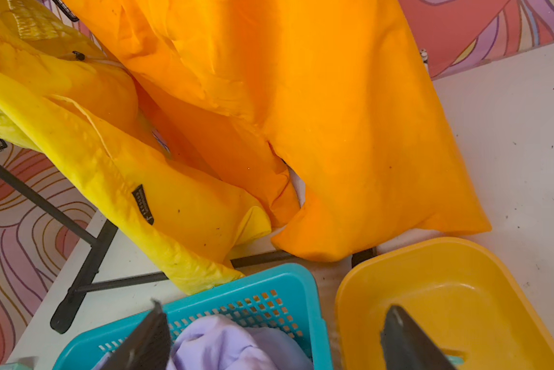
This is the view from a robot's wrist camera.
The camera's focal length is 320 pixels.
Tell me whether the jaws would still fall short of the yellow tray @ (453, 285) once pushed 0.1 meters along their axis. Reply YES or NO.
YES.
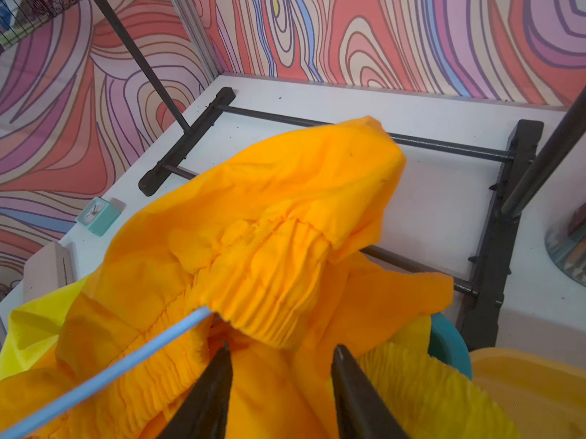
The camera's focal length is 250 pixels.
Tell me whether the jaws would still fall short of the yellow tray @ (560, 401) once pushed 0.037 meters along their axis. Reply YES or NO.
YES.
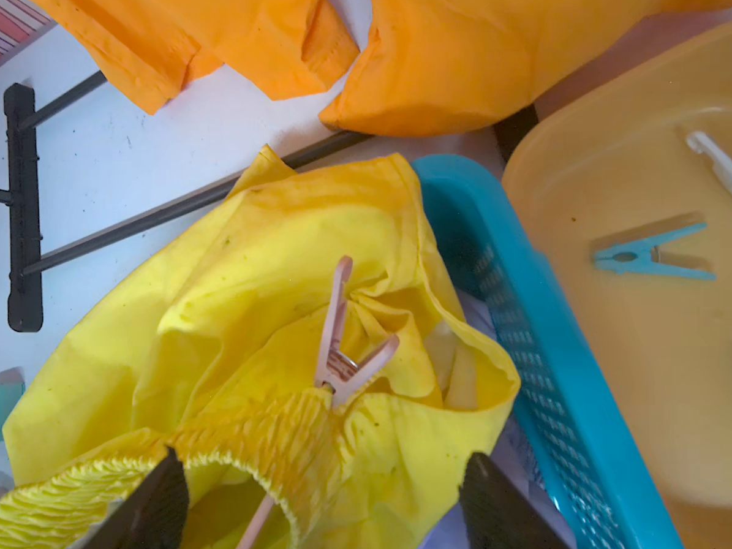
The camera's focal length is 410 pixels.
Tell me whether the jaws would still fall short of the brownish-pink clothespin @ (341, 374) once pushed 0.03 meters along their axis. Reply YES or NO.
YES.
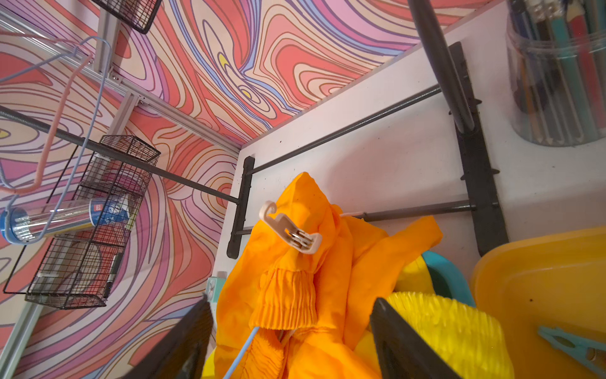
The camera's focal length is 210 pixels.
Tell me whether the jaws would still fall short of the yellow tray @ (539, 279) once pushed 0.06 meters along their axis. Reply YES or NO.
YES.
